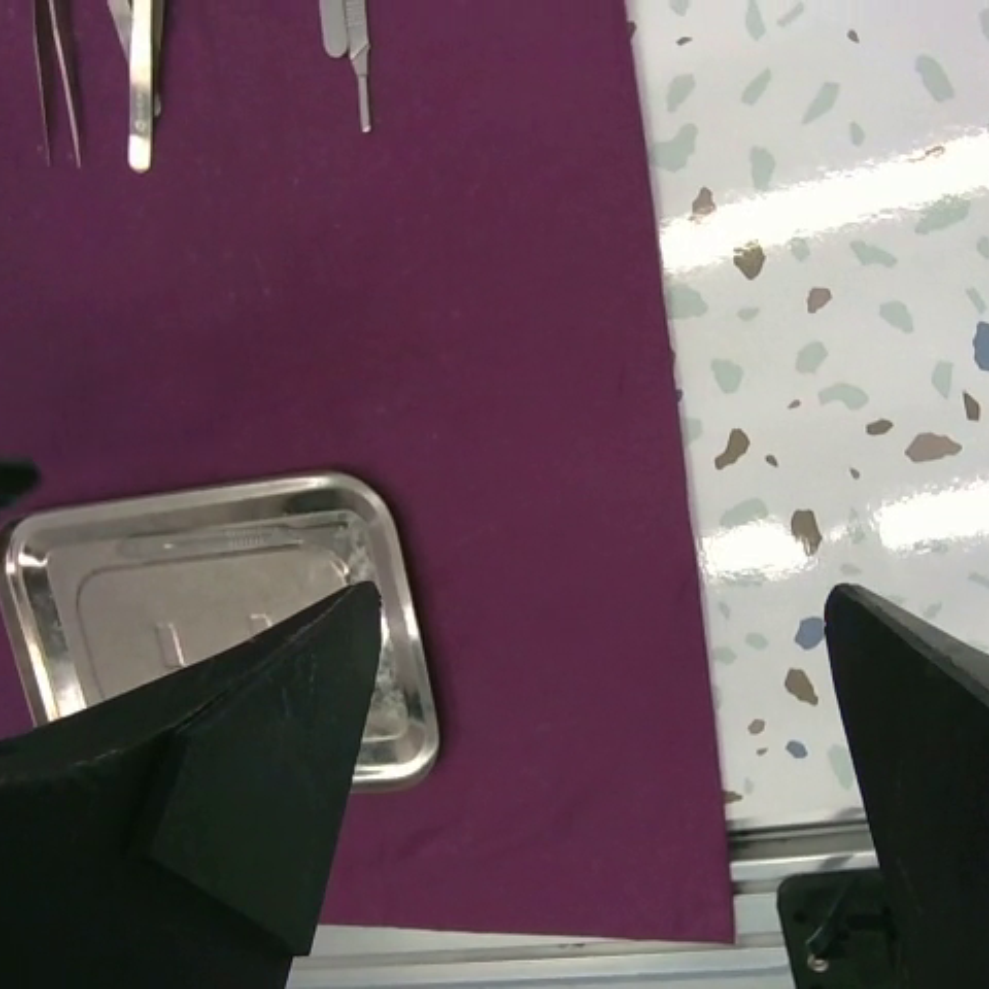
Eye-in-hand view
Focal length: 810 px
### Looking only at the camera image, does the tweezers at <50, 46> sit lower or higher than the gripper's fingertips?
higher

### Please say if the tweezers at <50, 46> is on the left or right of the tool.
left

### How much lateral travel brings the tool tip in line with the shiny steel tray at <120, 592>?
left by 26.1cm

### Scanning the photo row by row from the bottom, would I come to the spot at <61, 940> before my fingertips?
yes

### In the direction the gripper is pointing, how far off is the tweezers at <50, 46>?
32.3cm

